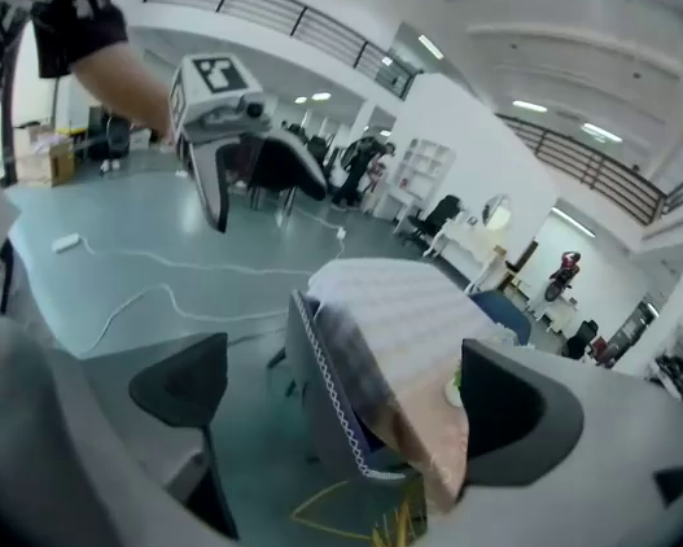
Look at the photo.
- For my depth test, please say which of point (x=395, y=97) and point (x=493, y=151) is the farther object.
- Point (x=395, y=97).
- is point (x=362, y=214) behind point (x=363, y=302) depth-wise
Write 1 for yes and 0 for no.
- 1
- Quick one: depth of point (x=231, y=228)?
- 1.92 metres.
- Which is farther out, point (x=355, y=125) or point (x=465, y=128)?
- Point (x=355, y=125).
